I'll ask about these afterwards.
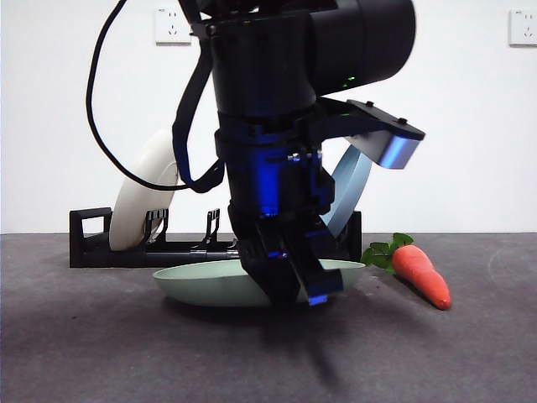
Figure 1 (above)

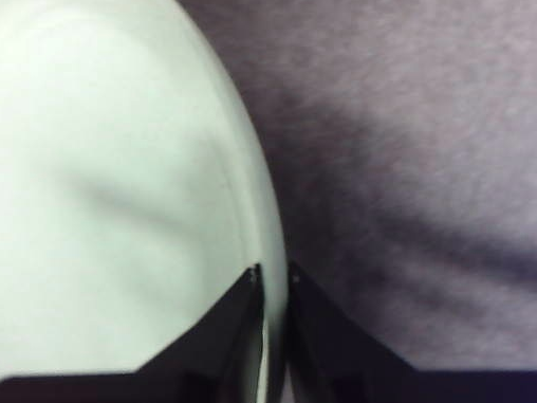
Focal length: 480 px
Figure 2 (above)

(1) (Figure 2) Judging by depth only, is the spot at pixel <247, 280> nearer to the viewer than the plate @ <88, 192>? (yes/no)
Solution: yes
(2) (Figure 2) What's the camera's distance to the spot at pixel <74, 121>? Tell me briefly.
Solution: The spot at pixel <74, 121> sits about 17.3 centimetres away.
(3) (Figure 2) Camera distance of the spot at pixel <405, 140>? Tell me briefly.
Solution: Looks like 13.3 centimetres.
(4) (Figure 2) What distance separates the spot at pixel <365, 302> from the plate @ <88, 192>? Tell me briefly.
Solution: About 10.6 centimetres apart.
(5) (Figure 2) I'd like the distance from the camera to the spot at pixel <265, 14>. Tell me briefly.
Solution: About 13.9 centimetres.
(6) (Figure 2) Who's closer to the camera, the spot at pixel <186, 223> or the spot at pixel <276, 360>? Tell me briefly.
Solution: The spot at pixel <276, 360>, by the look of it.
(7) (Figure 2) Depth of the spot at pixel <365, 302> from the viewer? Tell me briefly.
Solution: I'd say 14.4 centimetres.
